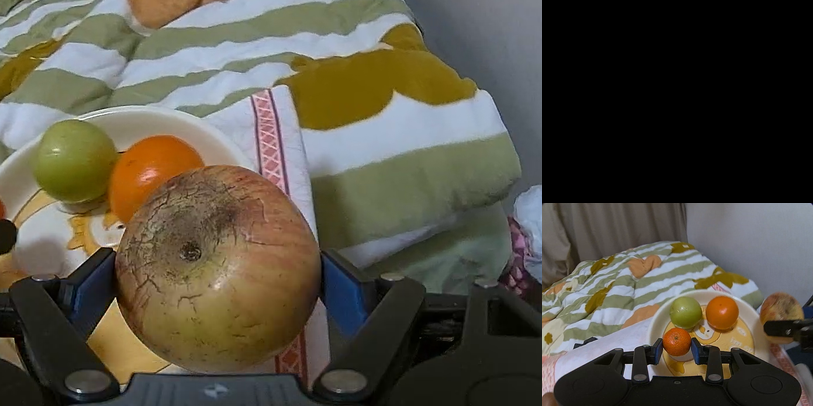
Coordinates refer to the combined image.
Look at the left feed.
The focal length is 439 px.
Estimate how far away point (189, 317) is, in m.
0.107
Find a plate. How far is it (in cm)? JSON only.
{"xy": [14, 173], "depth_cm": 28.6}
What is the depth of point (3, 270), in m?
0.258
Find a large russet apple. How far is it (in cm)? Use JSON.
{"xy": [218, 267], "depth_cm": 11.0}
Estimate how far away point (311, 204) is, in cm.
25.5
